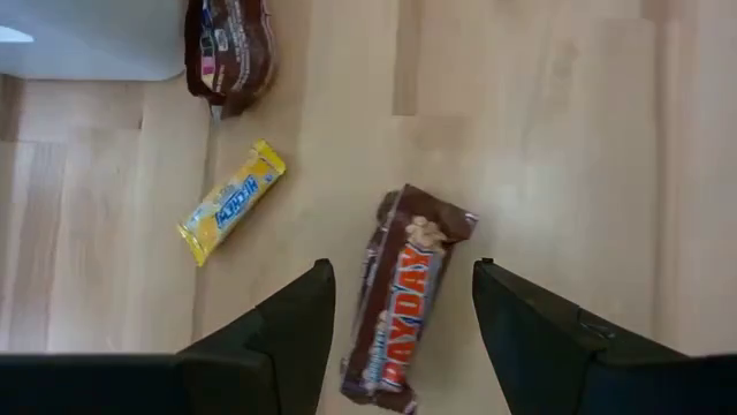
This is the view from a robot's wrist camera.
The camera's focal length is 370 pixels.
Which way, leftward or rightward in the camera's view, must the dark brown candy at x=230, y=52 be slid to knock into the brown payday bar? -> rightward
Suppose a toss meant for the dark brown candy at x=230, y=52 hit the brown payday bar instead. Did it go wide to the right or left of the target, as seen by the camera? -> right
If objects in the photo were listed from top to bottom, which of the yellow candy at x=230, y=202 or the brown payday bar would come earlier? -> the yellow candy
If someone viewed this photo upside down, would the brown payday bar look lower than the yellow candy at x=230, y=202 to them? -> no
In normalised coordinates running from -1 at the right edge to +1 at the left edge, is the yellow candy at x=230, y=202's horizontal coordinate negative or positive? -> positive
